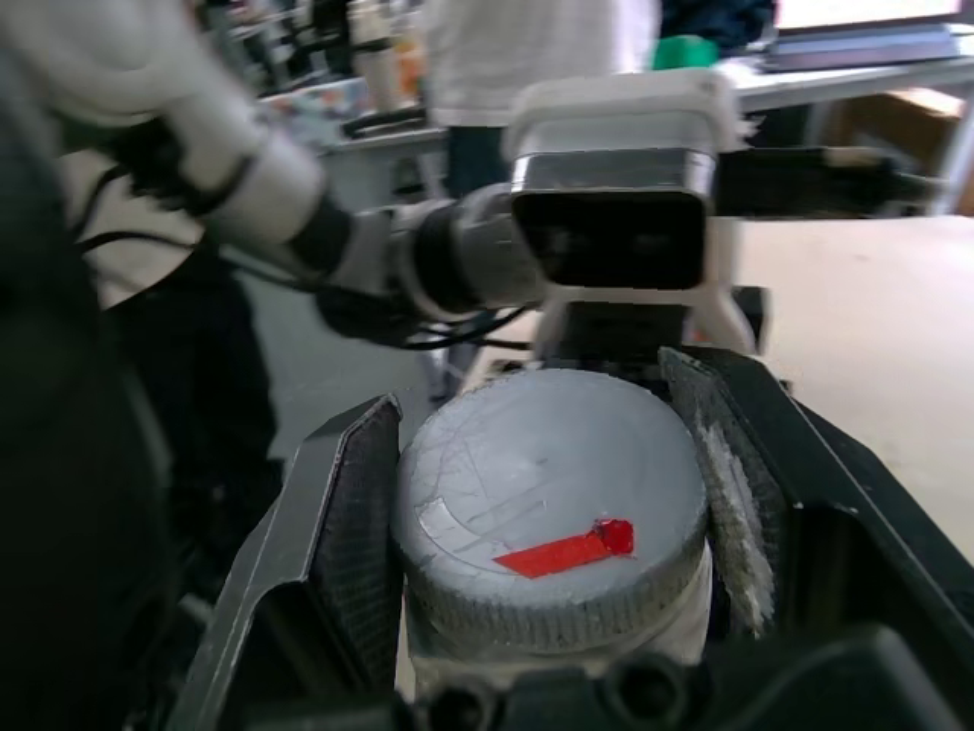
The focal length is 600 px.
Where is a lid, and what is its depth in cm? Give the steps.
Position in the image: (547, 495)
Endpoints: (394, 510), (705, 510)
Apparent size = 705 - 394 = 311 px
True size ≈ 4.2 cm
Distance from the camera = focal length * true size / apparent size = 600 * 4.2 / 311 = 8.1 cm
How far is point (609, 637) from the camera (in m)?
0.07
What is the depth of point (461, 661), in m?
0.08
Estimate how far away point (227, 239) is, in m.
0.29
